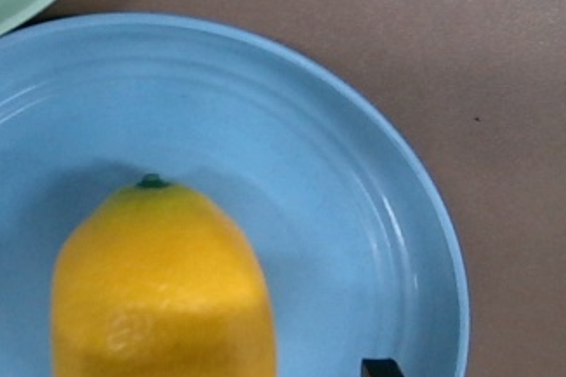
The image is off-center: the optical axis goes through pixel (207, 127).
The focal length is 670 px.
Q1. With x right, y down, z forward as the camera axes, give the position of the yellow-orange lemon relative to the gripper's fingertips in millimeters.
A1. (0, -8, -2)

